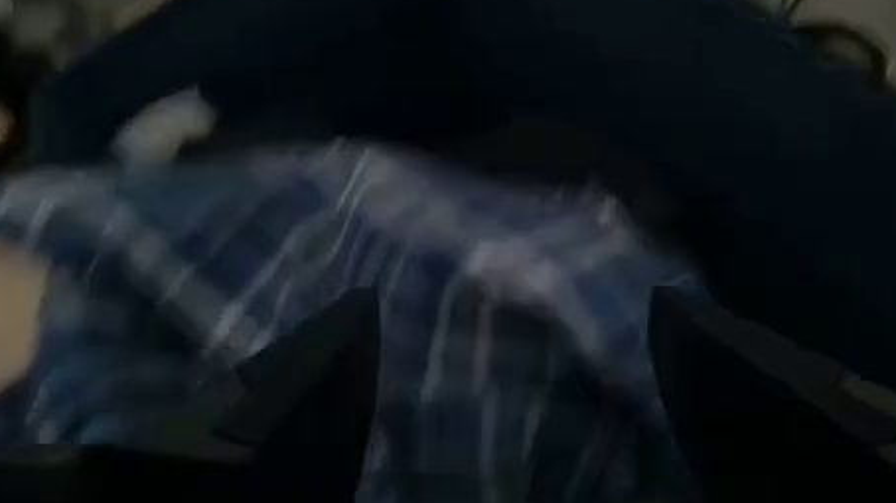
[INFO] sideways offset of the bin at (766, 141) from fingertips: right by 5.0 in
